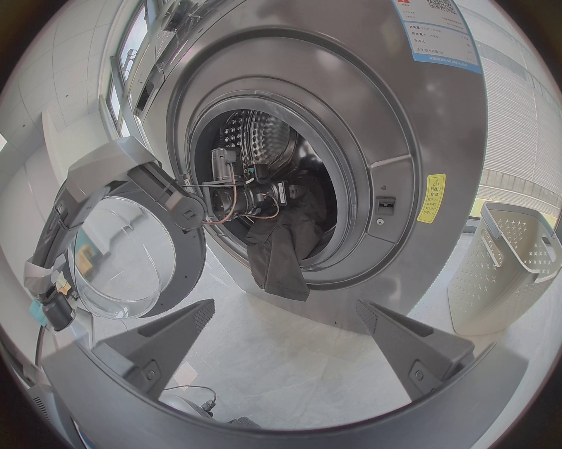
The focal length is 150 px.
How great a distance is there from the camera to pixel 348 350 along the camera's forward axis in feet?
1.167

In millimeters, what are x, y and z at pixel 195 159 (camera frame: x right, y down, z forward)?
(-161, -120, 248)

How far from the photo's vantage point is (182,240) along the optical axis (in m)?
0.335

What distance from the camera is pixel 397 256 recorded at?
16.5 centimetres

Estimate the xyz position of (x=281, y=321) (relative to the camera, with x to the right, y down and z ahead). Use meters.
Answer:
(0.000, 0.356, 0.497)

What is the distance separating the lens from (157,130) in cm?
24.0

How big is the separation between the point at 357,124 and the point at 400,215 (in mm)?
104

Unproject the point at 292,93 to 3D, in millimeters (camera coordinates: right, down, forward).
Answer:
(10, -127, 121)

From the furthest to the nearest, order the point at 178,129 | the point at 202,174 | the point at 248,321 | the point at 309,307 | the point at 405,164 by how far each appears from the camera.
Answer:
the point at 248,321
the point at 309,307
the point at 202,174
the point at 178,129
the point at 405,164

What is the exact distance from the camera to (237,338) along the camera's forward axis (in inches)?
18.58

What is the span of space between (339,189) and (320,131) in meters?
0.065

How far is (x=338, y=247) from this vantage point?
0.215m

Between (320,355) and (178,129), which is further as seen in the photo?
(320,355)

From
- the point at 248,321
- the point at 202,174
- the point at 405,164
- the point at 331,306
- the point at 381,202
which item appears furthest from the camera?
the point at 248,321

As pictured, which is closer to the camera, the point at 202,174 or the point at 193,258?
the point at 202,174

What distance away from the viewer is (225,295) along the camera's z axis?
2.149ft

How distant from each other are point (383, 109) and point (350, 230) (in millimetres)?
140

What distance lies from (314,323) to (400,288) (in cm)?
36.6

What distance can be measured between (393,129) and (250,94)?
0.485ft

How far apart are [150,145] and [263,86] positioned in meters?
0.367

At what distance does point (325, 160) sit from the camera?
0.484 feet

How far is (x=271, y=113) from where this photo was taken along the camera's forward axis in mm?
138

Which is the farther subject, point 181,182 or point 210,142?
point 181,182
